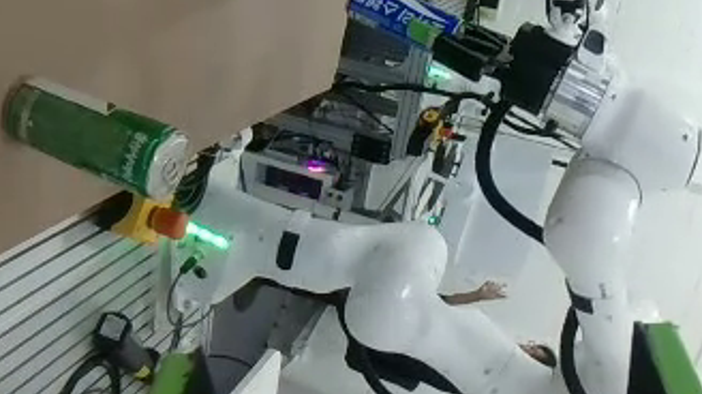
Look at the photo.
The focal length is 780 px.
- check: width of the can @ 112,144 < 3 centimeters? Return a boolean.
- False
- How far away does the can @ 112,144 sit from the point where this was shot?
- 49.8 centimeters
